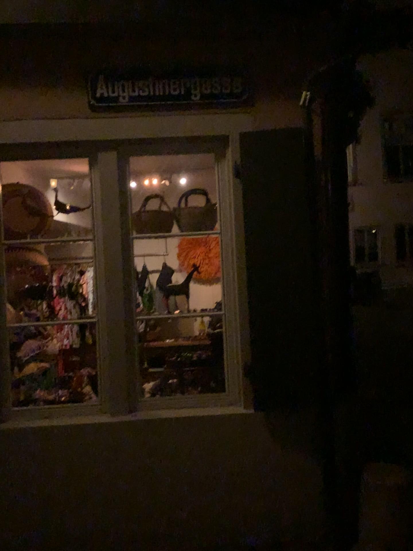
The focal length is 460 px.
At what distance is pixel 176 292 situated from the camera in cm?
268

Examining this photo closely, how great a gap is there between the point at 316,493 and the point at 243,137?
2012 millimetres

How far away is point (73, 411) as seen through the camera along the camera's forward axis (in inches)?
101

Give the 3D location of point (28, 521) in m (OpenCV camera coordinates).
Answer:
(-0.96, 1.35, 2.47)

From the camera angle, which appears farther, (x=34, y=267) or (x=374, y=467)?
(x=34, y=267)

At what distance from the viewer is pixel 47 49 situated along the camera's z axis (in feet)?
8.20

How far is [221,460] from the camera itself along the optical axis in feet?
8.29

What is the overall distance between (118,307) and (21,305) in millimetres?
619

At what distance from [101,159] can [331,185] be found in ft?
4.30

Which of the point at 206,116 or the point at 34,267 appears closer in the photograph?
the point at 206,116

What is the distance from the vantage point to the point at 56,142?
256 centimetres

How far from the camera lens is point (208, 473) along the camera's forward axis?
2520mm

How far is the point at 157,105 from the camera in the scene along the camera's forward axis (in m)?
2.56

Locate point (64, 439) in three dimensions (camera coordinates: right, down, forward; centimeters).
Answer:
(-77, 92, 250)

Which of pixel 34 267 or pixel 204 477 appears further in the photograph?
pixel 34 267

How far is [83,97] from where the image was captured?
8.36 ft

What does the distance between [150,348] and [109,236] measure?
2.24ft

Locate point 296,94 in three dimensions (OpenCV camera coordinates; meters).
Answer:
(0.52, -0.99, 2.60)

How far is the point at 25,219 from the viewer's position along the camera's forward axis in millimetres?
3326

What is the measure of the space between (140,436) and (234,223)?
4.23 ft

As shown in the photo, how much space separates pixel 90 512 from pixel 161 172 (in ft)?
9.16
